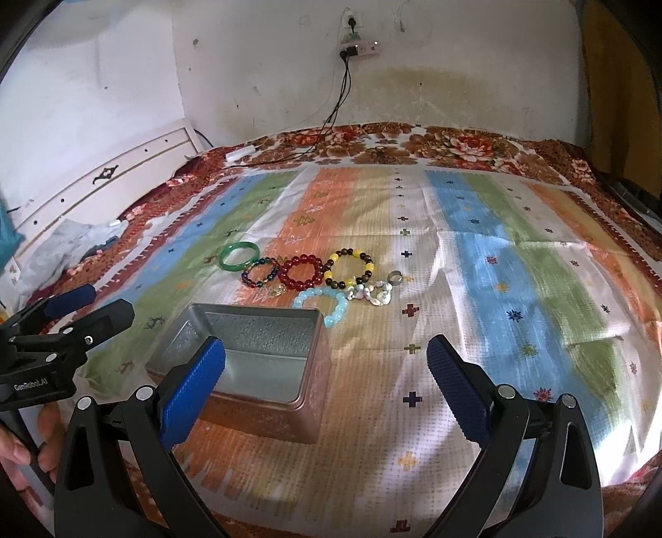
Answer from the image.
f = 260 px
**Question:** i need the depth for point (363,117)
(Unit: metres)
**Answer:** I'd say 0.986 metres.

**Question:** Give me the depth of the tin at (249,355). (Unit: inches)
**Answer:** Approximately 10.3 inches.

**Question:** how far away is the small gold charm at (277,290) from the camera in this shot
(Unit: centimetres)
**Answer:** The camera is 34.6 centimetres from the small gold charm at (277,290).

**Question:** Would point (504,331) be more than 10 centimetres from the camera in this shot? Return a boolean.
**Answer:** true

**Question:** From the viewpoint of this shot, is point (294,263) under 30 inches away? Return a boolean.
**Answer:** true

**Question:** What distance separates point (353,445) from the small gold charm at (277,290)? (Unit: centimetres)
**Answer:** I get 23.1 centimetres.

